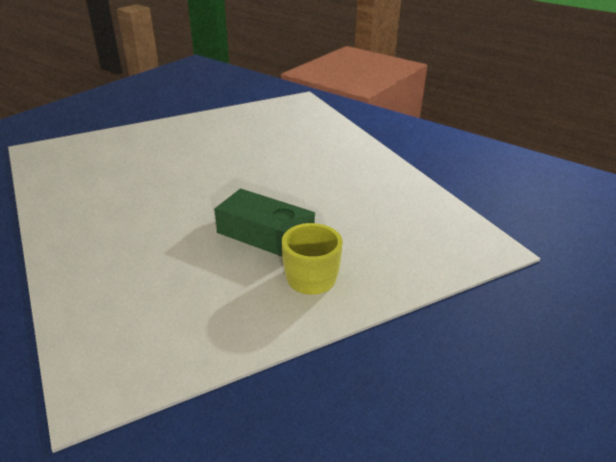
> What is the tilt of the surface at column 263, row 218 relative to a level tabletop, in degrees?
1
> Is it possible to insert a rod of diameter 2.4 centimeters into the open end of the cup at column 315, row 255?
Yes
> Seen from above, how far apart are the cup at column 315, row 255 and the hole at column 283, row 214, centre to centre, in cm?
6.1
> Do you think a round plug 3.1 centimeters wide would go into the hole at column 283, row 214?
No
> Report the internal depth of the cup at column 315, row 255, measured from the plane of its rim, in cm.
3.3
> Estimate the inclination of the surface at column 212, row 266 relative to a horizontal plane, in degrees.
0
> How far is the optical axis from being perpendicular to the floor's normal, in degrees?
36
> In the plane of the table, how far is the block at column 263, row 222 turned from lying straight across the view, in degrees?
29
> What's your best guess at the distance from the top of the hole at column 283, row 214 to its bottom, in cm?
0.3
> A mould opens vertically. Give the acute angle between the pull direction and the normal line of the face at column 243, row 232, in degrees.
90
